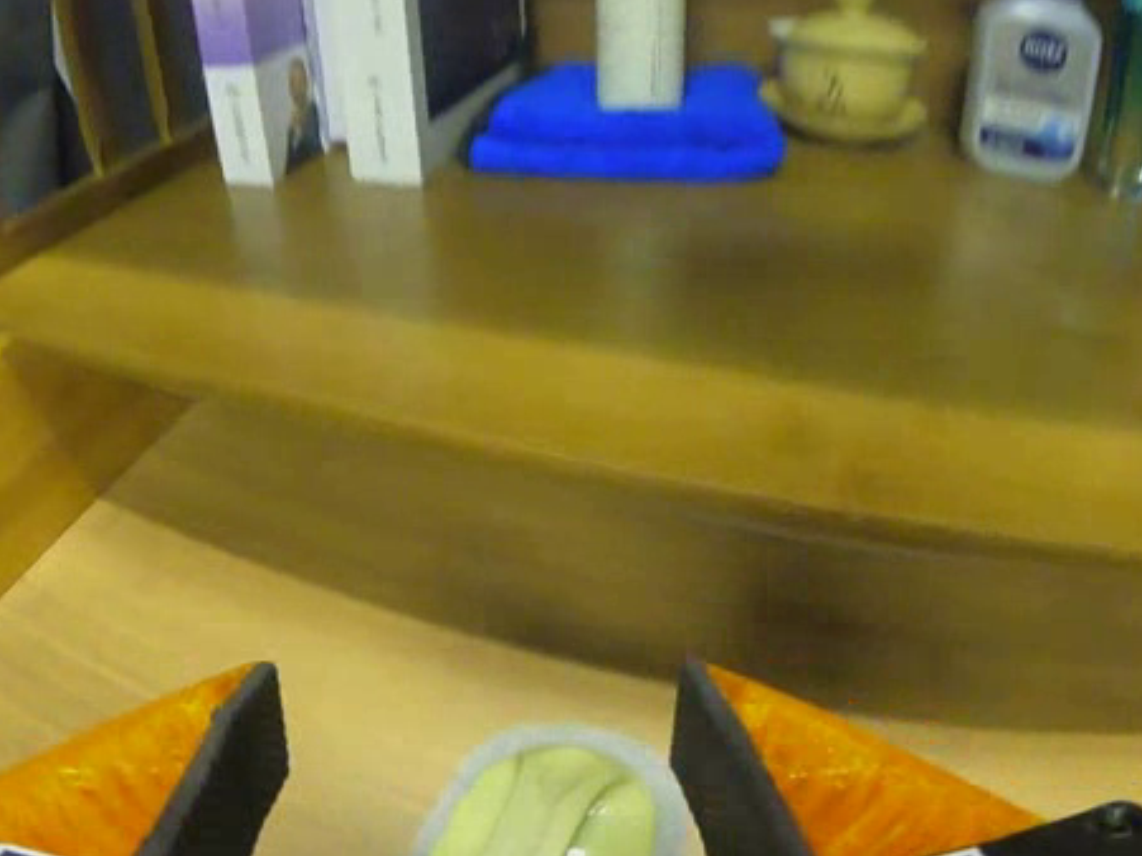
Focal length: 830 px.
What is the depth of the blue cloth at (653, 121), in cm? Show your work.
True span ≈ 12.8 cm
Edges: (485, 119), (776, 123)
Span in pixels = √((776 − 485)² + (123 − 119)²) = 291 px
Distance = focal length × true span ÷ span in pixels = 830 × 12.8 ÷ 291 = 36.5 cm
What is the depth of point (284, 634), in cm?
27.4
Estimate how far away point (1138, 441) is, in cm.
17.8
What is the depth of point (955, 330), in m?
0.23
